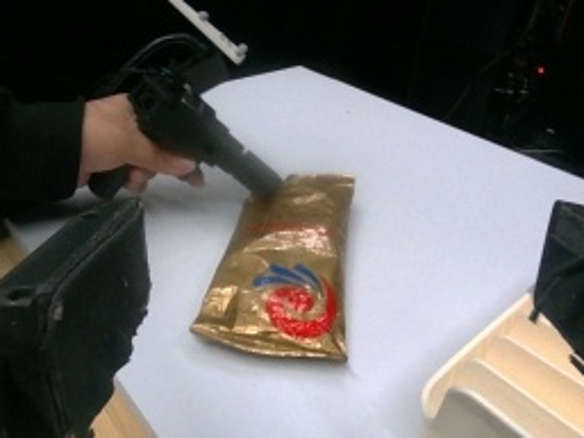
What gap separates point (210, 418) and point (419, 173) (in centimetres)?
34.2

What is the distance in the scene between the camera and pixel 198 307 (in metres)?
0.337

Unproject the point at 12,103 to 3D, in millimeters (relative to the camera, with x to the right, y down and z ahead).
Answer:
(-198, -82, 345)

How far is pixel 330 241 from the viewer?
0.369 meters

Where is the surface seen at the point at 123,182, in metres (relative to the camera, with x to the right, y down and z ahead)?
(-0.138, -0.030, 0.404)

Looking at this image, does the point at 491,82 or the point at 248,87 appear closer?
the point at 248,87

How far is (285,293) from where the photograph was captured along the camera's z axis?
12.54 inches

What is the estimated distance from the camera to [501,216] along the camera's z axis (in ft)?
1.492

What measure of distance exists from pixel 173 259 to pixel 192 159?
7.8cm

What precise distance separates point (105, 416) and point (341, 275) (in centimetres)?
17.2

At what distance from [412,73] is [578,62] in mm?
815

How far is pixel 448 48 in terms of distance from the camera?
62.98 inches

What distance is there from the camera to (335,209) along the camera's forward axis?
16.08 inches

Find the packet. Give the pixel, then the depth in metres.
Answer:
[287,273], 0.332 metres

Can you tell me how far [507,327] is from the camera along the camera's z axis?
0.271 m

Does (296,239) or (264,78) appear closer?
(296,239)

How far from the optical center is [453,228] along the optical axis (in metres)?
0.436

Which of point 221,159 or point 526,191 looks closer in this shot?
point 221,159
